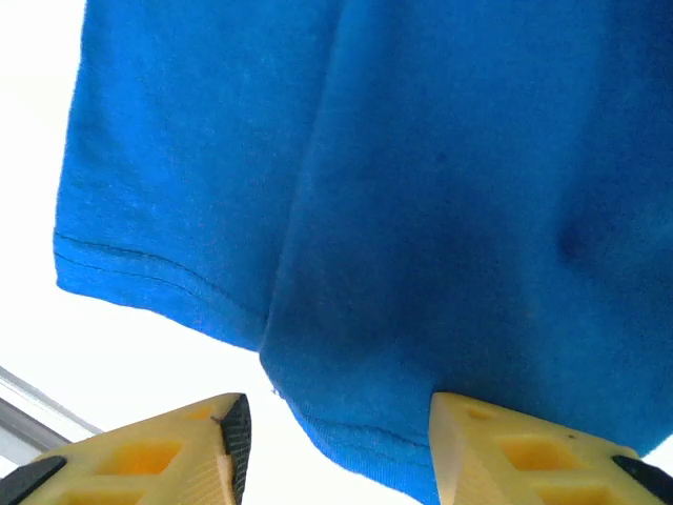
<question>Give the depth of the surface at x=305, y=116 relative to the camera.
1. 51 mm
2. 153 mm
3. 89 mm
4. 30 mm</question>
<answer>3</answer>
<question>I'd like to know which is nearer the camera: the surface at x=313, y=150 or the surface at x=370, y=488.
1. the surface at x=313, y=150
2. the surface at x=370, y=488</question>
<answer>1</answer>
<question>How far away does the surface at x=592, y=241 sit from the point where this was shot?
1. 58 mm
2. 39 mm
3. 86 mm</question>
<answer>3</answer>
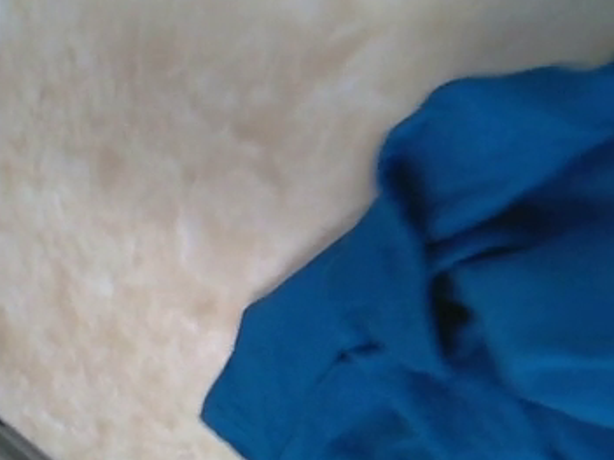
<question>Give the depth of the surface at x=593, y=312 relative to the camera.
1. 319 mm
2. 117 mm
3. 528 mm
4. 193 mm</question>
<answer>4</answer>
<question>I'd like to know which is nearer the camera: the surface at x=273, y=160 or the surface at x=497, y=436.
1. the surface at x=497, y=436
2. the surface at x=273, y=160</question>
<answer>1</answer>
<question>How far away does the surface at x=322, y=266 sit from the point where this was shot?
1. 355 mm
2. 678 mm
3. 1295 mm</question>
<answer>1</answer>
